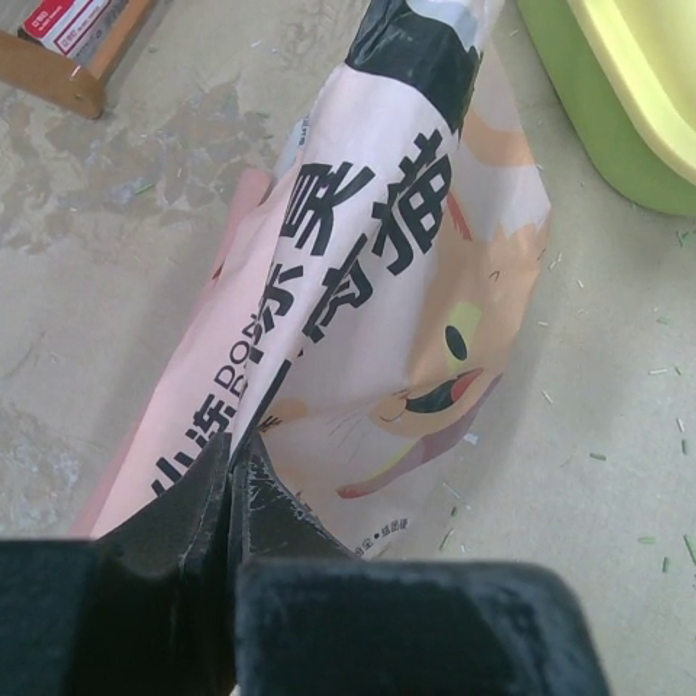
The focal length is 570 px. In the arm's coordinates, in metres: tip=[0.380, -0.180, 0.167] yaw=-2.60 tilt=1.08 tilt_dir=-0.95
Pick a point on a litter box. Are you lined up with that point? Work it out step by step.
Litter box: pixel (635, 65)
Going straight down, the gripper lands at: (291, 471)
Gap right in the picture ≈ 0.149 m
Gap up in the picture ≈ 0.157 m
Picture right, in the arm's axes = (cos(yaw), sin(yaw)) = (cos(-2.60), sin(-2.60)) = (-0.857, -0.516)
Picture up, in the arm's axes = (-sin(yaw), cos(yaw)) = (0.516, -0.857)
Move = gap right × picture right + gap up × picture up = 0.149 × (-0.857, -0.516) + 0.157 × (0.516, -0.857) = (-0.047, -0.211) m
New position = tip + move = (0.380, -0.180) + (-0.047, -0.211) = (0.333, -0.391) m
Distance to move = √((-0.047)² + (-0.211)²) = 0.216 m
Lined up (within 0.02 m)? 0.216 ≥ 0.02, so no
